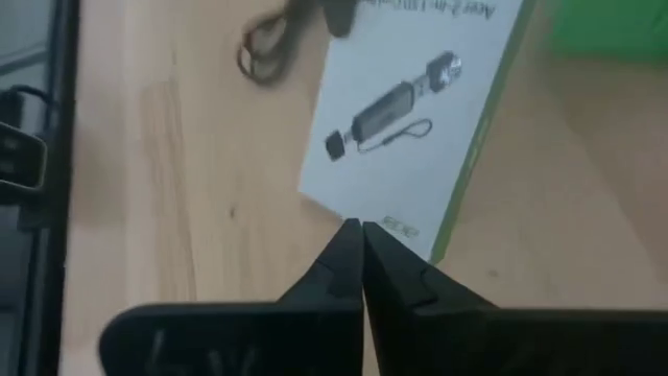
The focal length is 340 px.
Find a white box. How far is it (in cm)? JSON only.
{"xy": [413, 74], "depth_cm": 14.4}
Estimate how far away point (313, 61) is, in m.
0.239
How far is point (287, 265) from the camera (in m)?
0.191
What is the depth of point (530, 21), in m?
0.215
